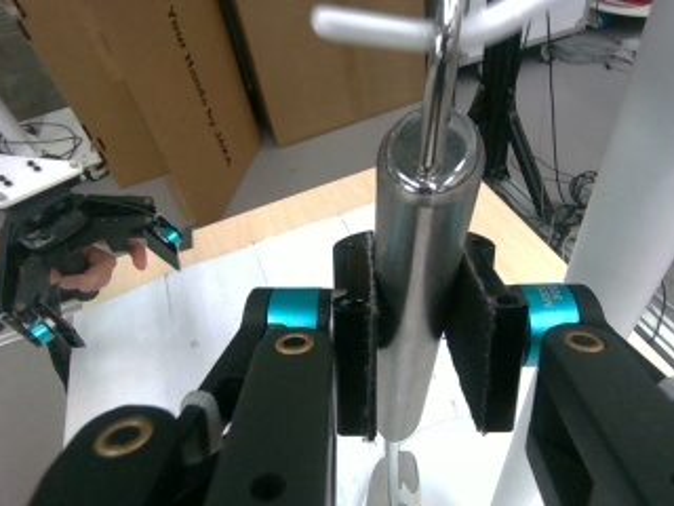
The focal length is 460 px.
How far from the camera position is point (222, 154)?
173.9 centimetres

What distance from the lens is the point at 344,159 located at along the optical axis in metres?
1.907

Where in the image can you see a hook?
[441,64]

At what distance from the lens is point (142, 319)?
583 millimetres

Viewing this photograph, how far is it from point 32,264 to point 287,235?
32.8 centimetres

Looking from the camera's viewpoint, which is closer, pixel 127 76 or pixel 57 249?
pixel 57 249

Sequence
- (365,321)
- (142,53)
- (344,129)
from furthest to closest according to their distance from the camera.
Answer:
(344,129), (142,53), (365,321)

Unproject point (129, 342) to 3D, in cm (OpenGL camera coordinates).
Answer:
(-24.8, -10.7, -56.2)

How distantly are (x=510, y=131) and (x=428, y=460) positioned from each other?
1277 mm

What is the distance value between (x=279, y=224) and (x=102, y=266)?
282mm

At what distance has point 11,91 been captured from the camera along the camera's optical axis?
2442mm

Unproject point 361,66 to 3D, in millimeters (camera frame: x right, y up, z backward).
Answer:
(105, 794, -1939)

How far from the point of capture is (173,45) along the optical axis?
142.5 centimetres

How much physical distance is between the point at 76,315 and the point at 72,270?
224mm

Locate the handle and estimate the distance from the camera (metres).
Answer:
(418, 262), 0.081 metres

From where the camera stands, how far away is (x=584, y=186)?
1.554 m

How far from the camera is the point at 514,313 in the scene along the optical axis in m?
0.075

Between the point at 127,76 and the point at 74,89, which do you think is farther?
the point at 74,89

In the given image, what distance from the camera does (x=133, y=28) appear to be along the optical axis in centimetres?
125.0
